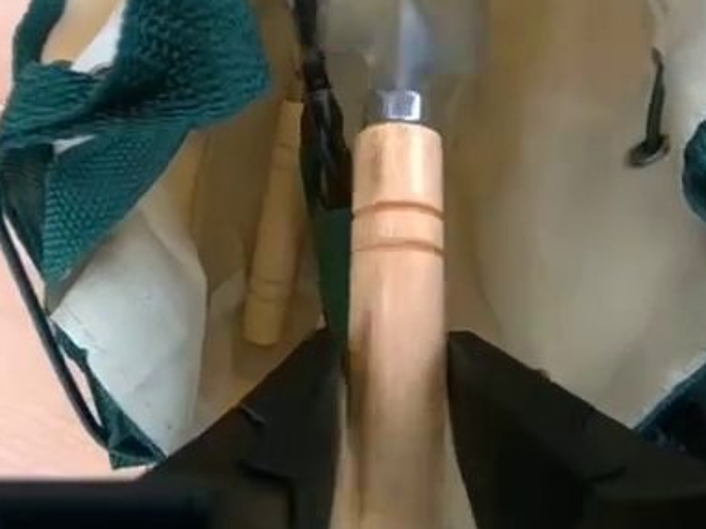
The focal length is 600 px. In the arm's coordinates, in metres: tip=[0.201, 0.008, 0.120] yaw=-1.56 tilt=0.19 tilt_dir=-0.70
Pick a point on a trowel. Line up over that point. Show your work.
Trowel: pixel (390, 259)
Where the gripper would land: (401, 360)
Error right in the image: about -0.004 m
Error up in the image: about 0.020 m
Image right, in the arm's axes = (cos(yaw), sin(yaw)) = (cos(-1.56), sin(-1.56)) = (0.011, -1.000)
Image up, in the arm's axes = (-sin(yaw), cos(yaw)) = (1.000, 0.011)
Move = error right * image right + error up * image up = -0.004 * (0.011, -1.000) + 0.020 * (1.000, 0.011) = (0.020, 0.004) m
Goal = tip + move = (0.201, 0.008) + (0.020, 0.004) = (0.221, 0.012) m
Length of the move = sqrt(0.020^2 + 0.004^2) = 0.02040 m
Already lined up (within 0.02 m)? 0.02040 >= 0.02, so no
